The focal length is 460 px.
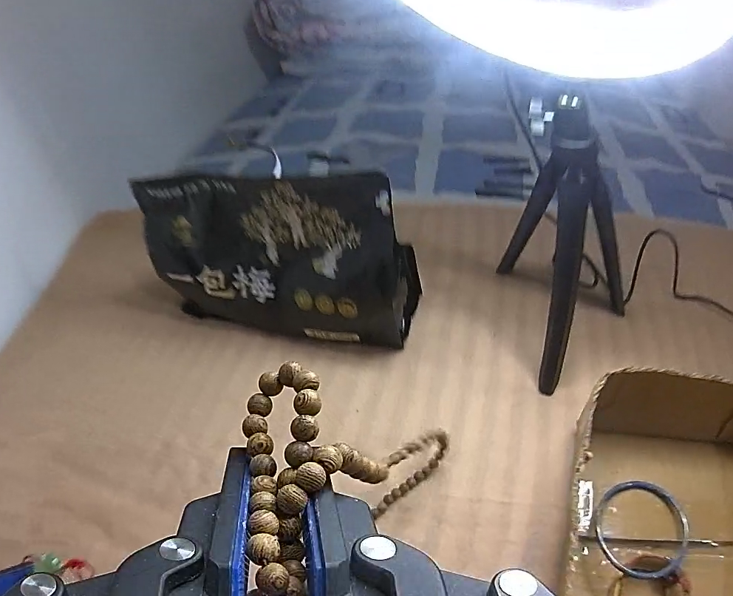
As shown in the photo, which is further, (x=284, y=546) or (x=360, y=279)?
(x=360, y=279)

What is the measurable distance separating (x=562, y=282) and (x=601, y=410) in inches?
3.52

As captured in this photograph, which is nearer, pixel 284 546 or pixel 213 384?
pixel 284 546

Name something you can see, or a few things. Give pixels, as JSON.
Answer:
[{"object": "blue ring bangle", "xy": [644, 522]}]

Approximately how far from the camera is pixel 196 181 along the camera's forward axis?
335mm

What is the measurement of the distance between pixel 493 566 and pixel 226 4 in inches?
43.81

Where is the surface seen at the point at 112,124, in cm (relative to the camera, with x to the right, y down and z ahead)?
(-39.1, -29.3, 61.3)

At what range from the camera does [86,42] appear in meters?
0.53

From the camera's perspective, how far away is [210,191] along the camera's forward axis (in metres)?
0.34

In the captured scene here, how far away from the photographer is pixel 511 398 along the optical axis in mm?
323

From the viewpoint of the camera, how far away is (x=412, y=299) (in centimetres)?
38.5

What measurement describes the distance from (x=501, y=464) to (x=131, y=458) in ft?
0.94

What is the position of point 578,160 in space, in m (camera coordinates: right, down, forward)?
(0.139, -0.090, 0.262)

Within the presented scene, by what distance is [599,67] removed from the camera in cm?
21.1

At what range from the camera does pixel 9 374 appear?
400 mm

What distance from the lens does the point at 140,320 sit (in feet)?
1.43

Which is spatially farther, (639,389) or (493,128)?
(493,128)

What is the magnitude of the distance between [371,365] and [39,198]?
507mm
